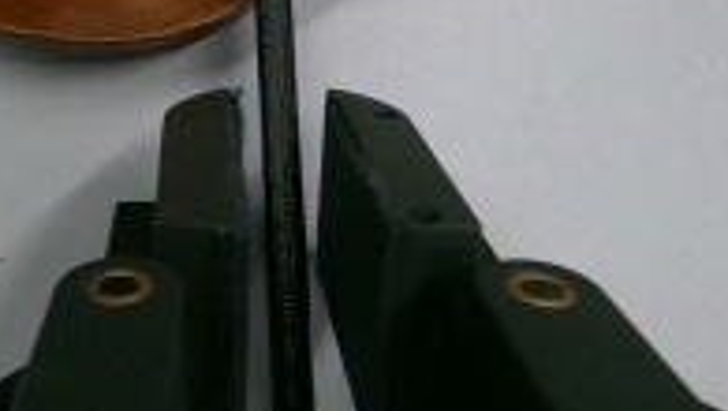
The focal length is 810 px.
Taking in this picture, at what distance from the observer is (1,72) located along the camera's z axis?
117mm

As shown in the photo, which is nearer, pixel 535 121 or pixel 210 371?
pixel 210 371

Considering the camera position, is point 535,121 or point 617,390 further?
point 535,121

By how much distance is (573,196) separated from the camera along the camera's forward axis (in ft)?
0.437

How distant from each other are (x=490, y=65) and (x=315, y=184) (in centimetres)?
4.8

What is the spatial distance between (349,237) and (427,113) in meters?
0.051

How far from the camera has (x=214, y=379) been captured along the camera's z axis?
7.6cm

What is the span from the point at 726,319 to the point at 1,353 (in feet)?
0.336

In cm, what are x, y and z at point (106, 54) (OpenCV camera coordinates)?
(-4.1, -2.4, 12.2)

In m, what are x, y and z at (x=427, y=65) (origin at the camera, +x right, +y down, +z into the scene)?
(0.010, -0.023, 0.136)

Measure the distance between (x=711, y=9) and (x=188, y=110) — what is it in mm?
106

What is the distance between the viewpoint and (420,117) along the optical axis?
13.2cm

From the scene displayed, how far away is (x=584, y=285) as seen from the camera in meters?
0.076

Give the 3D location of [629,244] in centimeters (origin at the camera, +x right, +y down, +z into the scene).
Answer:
(3.8, 0.5, 13.2)

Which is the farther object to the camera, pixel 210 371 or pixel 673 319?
pixel 673 319

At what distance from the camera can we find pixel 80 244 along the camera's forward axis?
11.0 cm

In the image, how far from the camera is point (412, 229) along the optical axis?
75 mm

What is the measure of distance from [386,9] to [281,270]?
0.207 feet

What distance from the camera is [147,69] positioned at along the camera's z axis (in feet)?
0.404

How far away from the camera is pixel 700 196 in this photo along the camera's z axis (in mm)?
139
